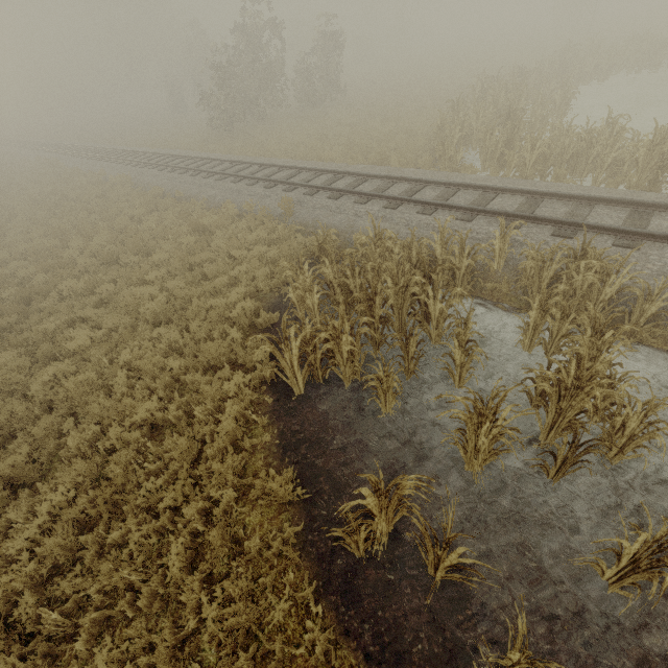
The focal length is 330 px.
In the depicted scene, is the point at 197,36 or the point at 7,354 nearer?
the point at 7,354

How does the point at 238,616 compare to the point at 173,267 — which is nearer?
the point at 238,616

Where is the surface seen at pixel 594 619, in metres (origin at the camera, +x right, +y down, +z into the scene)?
(2.92, 3.20, 3.75)

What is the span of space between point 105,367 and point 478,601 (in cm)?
883

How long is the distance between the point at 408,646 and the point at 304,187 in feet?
44.1

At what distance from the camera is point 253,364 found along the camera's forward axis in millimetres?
7281

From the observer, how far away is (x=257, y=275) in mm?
9664

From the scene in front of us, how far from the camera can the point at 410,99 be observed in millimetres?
24562

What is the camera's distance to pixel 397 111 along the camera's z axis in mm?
21469

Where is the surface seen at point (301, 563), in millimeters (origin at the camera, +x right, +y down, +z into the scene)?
(-417, 2905, 4234)

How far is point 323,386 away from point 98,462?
4.19 m

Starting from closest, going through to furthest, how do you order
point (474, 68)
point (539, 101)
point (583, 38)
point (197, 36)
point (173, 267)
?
point (173, 267) < point (539, 101) < point (474, 68) < point (583, 38) < point (197, 36)

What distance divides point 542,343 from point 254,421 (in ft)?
18.5

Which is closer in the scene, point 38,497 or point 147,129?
point 38,497

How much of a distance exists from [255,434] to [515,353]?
532 centimetres

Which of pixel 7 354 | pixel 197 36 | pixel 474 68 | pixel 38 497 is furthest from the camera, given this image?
pixel 197 36

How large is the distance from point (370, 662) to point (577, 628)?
2341 millimetres

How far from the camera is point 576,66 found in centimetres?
2042

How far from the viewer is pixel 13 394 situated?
8.10m

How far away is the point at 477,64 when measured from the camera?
102ft

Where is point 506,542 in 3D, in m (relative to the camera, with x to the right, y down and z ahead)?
(2.27, 2.74, 4.40)

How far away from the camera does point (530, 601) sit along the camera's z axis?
3.93 metres
